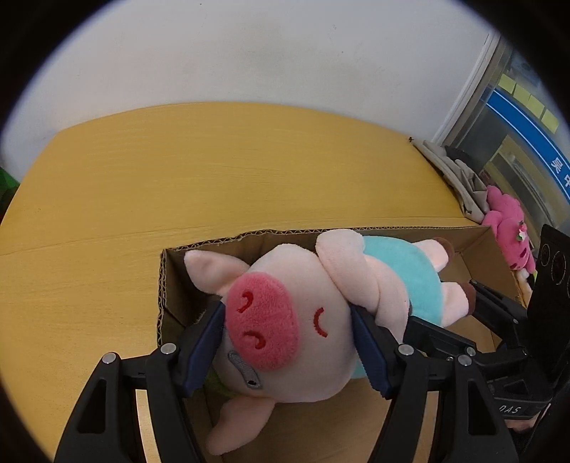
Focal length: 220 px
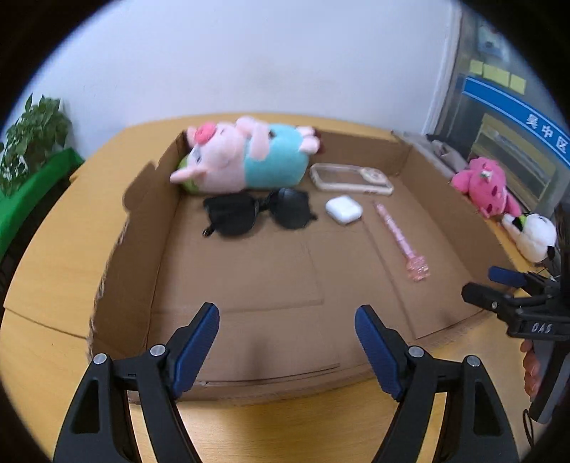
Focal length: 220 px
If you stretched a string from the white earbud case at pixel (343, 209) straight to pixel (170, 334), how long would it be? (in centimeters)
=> 24.6
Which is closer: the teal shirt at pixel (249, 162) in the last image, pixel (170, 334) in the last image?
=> pixel (170, 334) in the last image
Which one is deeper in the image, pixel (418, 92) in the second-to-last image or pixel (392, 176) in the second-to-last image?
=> pixel (418, 92) in the second-to-last image
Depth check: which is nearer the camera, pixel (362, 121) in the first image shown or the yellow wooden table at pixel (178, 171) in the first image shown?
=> yellow wooden table at pixel (178, 171) in the first image shown
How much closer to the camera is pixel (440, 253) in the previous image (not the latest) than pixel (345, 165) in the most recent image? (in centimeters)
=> 23.9
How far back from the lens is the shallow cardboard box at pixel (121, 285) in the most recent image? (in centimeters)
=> 13.4
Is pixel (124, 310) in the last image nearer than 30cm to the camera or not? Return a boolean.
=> True
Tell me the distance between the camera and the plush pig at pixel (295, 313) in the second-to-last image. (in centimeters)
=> 8.8
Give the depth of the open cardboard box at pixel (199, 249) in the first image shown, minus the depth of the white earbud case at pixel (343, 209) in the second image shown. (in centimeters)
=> -16.9
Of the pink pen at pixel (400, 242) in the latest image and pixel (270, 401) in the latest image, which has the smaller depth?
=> pixel (270, 401) in the latest image
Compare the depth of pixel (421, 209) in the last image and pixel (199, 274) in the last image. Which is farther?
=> pixel (421, 209) in the last image
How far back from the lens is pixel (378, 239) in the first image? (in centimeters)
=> 12.6
